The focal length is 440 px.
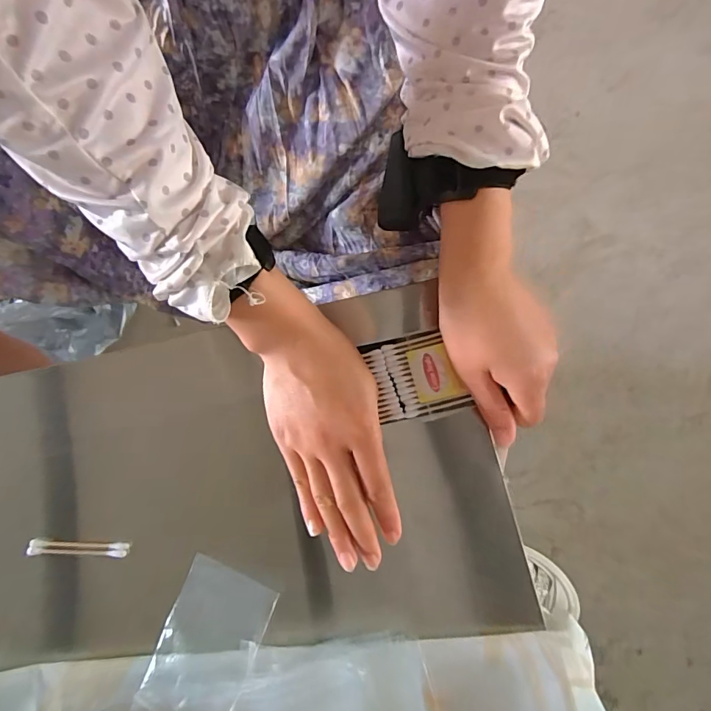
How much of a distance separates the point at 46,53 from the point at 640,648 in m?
1.09

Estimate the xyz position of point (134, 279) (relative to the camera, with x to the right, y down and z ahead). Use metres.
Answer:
(-0.214, -0.074, 0.409)

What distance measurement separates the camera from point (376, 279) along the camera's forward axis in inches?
14.78

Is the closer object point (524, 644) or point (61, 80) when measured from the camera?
point (61, 80)

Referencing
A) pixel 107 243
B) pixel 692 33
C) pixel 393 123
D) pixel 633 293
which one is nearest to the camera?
pixel 393 123

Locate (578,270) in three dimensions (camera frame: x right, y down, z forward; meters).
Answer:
(0.435, -0.173, 0.886)

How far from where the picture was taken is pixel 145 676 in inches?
11.93

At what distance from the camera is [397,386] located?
0.33m

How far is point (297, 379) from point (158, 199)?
0.448 feet

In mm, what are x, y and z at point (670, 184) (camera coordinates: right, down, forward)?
(626, -347, 895)

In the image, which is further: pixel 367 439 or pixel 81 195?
pixel 367 439

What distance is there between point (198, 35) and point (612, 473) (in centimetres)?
89.1

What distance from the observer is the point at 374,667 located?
29.7cm

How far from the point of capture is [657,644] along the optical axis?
0.80m

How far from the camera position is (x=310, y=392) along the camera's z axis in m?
0.29

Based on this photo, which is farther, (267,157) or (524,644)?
(267,157)

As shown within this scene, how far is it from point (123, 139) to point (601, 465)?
88.9 cm

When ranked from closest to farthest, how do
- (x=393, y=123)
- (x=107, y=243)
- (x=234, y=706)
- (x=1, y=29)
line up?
(x=1, y=29) < (x=234, y=706) < (x=393, y=123) < (x=107, y=243)

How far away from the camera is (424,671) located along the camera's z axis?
302mm

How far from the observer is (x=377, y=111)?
0.33 metres

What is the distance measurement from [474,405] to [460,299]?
0.254 feet

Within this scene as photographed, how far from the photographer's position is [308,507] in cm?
30.9

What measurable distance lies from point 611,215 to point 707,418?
16.32 inches
